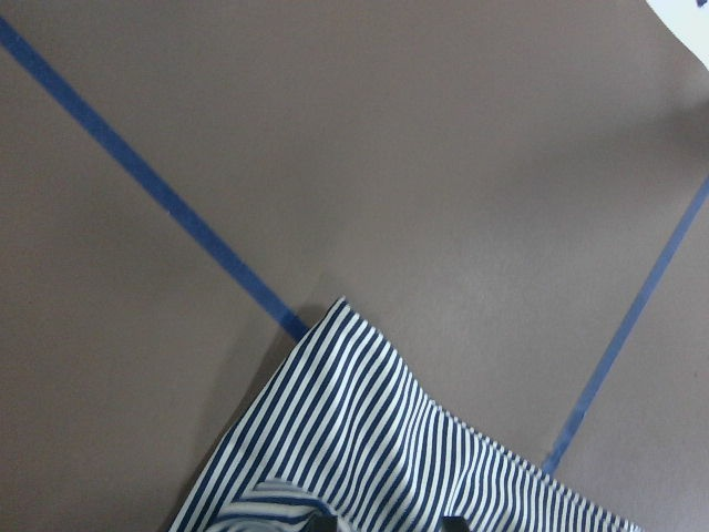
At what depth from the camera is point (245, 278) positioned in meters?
0.27

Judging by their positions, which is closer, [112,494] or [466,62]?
[112,494]

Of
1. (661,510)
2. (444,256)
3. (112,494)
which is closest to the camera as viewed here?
(112,494)

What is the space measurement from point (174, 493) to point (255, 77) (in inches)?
8.75

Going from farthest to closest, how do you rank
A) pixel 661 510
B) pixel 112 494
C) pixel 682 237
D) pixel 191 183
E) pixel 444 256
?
1. pixel 682 237
2. pixel 661 510
3. pixel 444 256
4. pixel 191 183
5. pixel 112 494

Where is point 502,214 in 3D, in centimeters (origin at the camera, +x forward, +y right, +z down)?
(34.0, 9.7, -3.6)

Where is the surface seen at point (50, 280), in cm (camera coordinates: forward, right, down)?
(23.8, -14.1, 0.6)

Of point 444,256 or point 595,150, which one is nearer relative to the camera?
point 444,256

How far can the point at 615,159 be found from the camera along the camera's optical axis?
15.31 inches

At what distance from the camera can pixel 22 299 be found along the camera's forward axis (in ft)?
0.76

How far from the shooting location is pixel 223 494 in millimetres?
249

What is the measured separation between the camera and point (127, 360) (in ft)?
0.80

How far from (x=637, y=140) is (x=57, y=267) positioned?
1.332 feet

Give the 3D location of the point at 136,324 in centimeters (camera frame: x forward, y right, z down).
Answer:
(24.9, -10.5, 2.7)

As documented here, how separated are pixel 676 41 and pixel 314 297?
1.292 ft

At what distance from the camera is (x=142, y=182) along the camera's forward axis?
260 millimetres

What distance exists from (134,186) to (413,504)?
22.1 centimetres

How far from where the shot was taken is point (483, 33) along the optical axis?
360mm

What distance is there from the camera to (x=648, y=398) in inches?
14.21

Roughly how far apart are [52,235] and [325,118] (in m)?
0.16

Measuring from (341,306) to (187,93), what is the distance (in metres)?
0.14

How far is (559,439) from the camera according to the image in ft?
1.07

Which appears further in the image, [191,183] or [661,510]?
[661,510]
